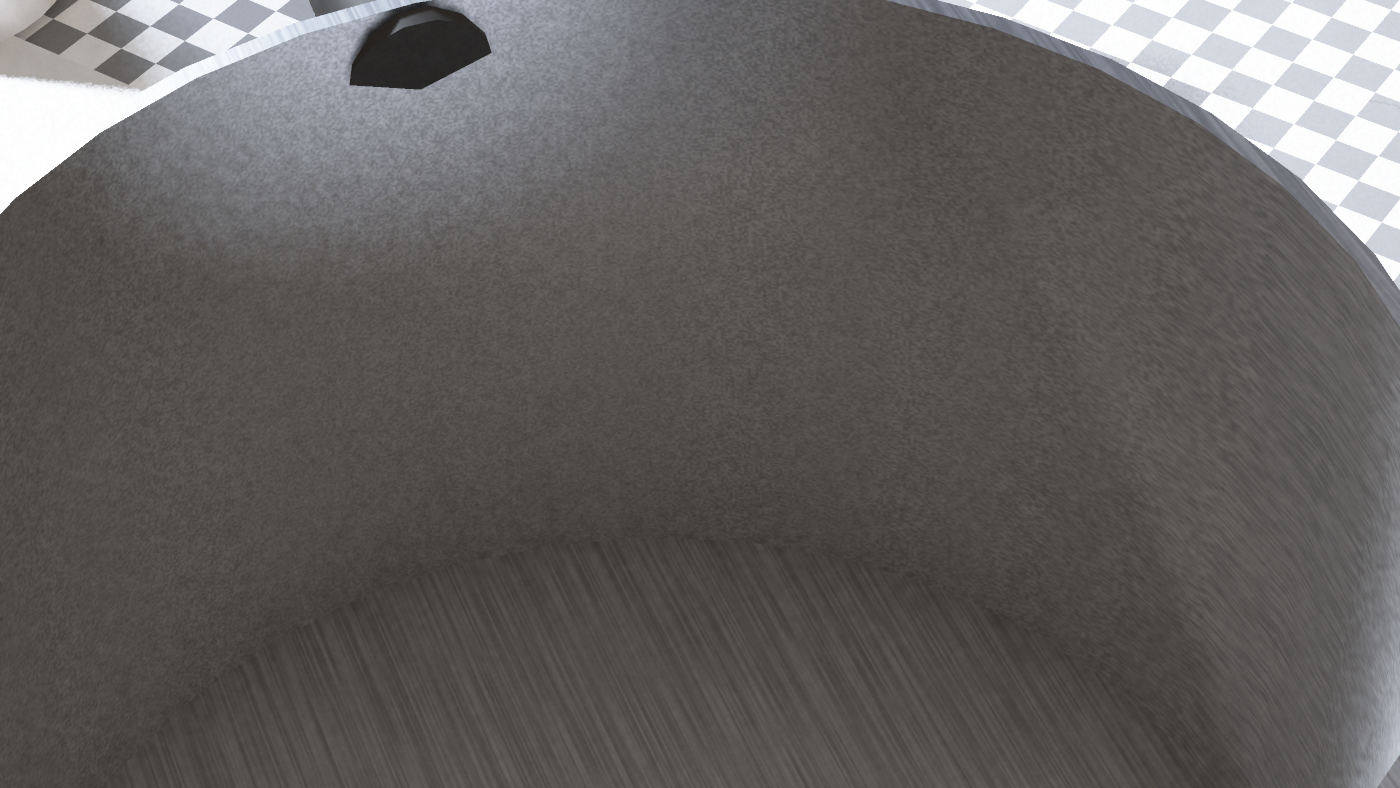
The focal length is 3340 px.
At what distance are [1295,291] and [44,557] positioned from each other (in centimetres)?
17.9

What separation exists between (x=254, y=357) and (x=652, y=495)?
0.259 feet

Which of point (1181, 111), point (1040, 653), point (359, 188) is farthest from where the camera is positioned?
point (1040, 653)

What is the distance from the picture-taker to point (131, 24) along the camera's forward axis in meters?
0.661

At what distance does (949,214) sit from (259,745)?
0.443 ft

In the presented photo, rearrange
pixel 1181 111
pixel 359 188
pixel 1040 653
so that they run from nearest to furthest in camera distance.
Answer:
1. pixel 1181 111
2. pixel 359 188
3. pixel 1040 653

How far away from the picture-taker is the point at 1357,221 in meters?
0.617

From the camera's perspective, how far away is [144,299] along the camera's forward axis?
473 millimetres

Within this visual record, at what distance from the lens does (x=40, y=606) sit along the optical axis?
1.562 ft

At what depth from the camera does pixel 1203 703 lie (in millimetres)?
506

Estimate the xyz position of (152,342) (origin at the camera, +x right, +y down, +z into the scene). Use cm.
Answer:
(-7.9, -0.7, 47.8)

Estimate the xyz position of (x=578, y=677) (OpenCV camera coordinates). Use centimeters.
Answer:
(-1.9, 4.5, 52.8)

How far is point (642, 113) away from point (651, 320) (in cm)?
4.0

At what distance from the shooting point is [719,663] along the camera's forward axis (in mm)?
530

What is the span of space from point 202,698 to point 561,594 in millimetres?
60

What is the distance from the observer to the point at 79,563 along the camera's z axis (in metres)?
0.484

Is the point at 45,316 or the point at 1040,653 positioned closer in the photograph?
the point at 45,316

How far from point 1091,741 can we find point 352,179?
0.144 m

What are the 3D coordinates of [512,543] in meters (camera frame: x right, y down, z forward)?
(-0.031, 0.024, 0.547)

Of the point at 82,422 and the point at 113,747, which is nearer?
the point at 82,422

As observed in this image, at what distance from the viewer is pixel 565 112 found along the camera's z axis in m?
0.492

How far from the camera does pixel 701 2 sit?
480mm

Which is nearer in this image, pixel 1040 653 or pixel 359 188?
pixel 359 188
